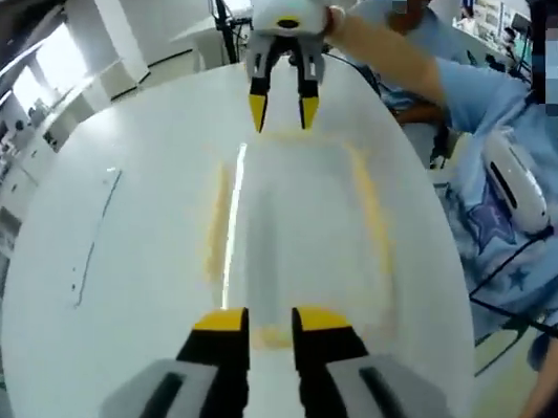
How far from the camera would you say the spot at (233, 89) is?
49.7cm

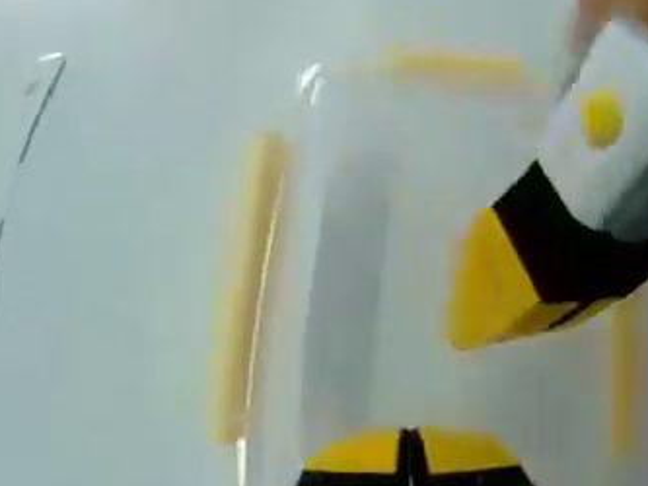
How far from the camera would you say the spot at (242, 164) is?
25.0cm

